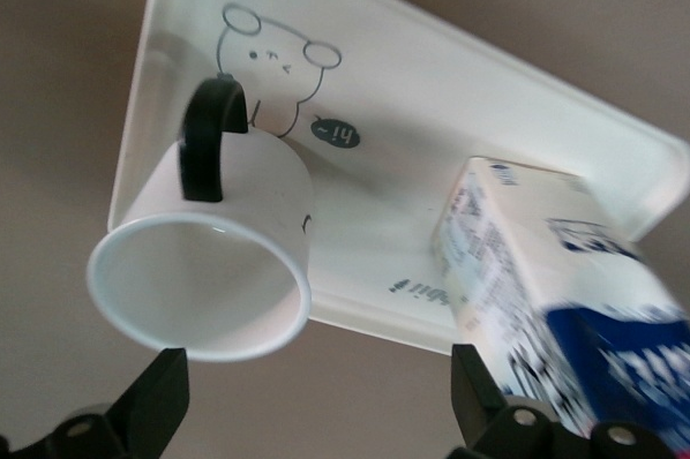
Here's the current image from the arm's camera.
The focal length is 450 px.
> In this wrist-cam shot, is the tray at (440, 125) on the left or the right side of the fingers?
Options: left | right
right
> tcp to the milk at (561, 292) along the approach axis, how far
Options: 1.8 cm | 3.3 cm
1.8 cm
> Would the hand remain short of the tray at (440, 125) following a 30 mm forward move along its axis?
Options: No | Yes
Yes
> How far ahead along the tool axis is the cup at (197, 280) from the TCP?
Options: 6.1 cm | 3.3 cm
6.1 cm
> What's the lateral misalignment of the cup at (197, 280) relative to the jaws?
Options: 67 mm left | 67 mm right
67 mm left
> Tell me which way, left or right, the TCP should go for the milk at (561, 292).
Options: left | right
right
